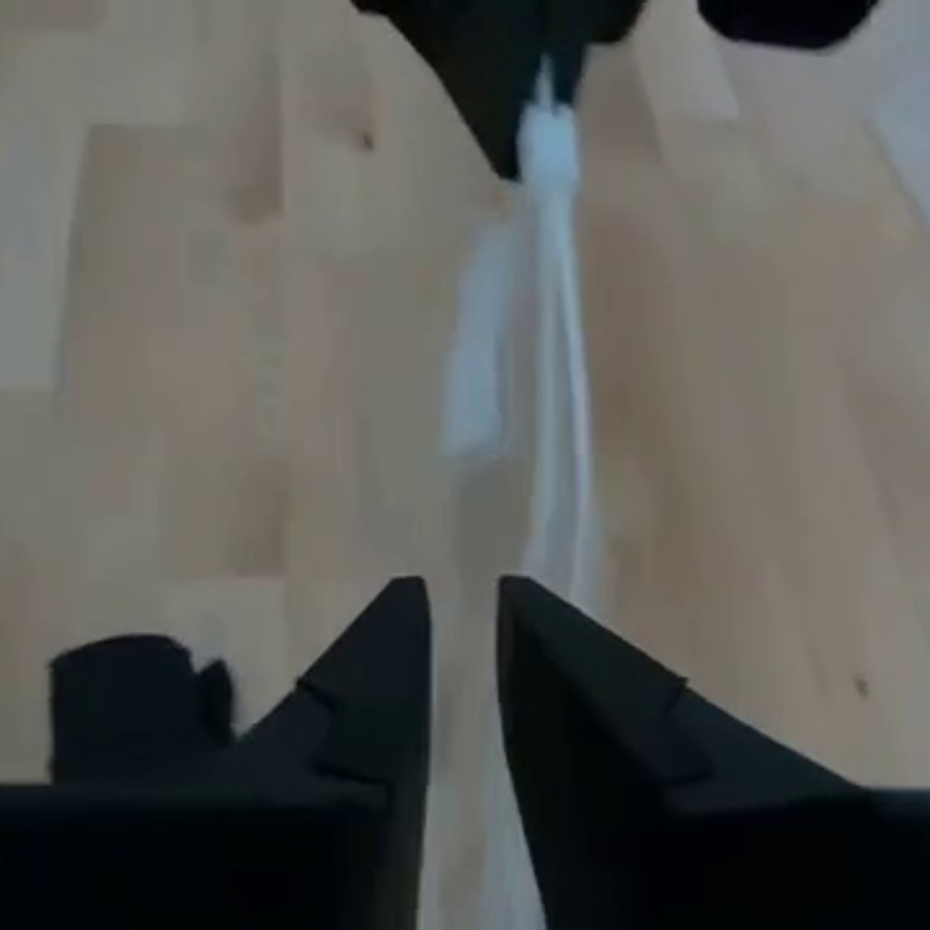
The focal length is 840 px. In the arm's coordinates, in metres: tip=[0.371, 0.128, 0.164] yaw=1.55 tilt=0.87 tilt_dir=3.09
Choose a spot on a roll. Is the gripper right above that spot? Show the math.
Roll: at (135, 698)
Spot straight below the gripper: (400, 794)
Error right in the image: about -0.072 m
Error up in the image: about 0.019 m
Image right, in the arm's axes = (cos(yaw), sin(yaw)) = (cos(1.55), sin(1.55)) = (0.021, 1.000)
Image up, in the arm's axes = (-sin(yaw), cos(yaw)) = (-1.000, 0.021)
Move = error right * image right + error up * image up = -0.072 * (0.021, 1.000) + 0.019 * (-1.000, 0.021) = (-0.021, -0.072) m
Goal = tip + move = (0.371, 0.128) + (-0.021, -0.072) = (0.350, 0.056) m
Length of the move = sqrt((-0.021)^2 + (-0.072)^2) = 0.075 m
Lined up (within 0.02 m)? 0.075 >= 0.02, so no
